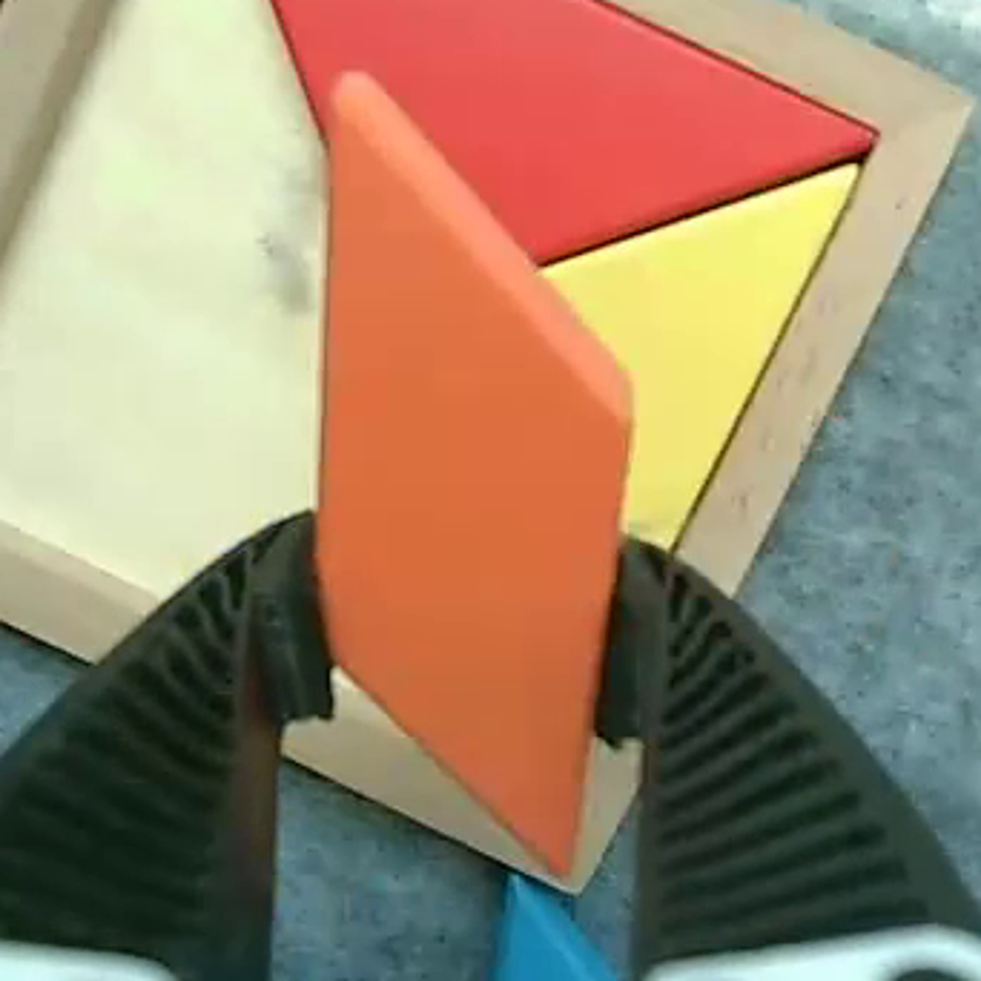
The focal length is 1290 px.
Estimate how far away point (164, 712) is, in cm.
9.6
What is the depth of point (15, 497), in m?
0.177
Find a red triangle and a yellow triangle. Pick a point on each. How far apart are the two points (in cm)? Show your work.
Red triangle: pixel (589, 124), depth ≈ 16.3 cm
Yellow triangle: pixel (692, 296), depth ≈ 16.4 cm
Offset in the image plane ≈ 2.5 cm
Depth offset = 16.4 − 16.3 = 0.1 cm
Straight-line distance = √(offset in the image plane² + depth offset²) = √(2.5² + 0.1²) = 2.5 cm
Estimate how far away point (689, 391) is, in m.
0.166
